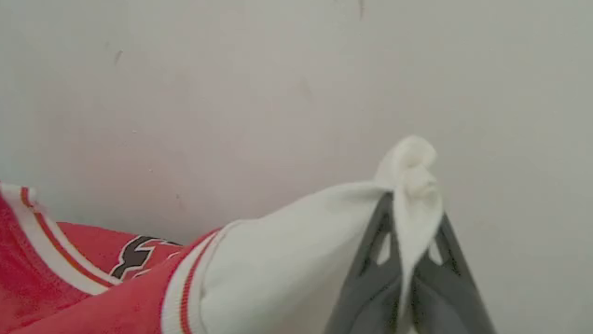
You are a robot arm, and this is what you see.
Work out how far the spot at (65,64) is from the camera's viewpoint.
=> 16.1 inches
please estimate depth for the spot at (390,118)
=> 11.6 inches
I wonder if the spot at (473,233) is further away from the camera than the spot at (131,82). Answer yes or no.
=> no
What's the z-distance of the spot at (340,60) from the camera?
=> 11.5 inches
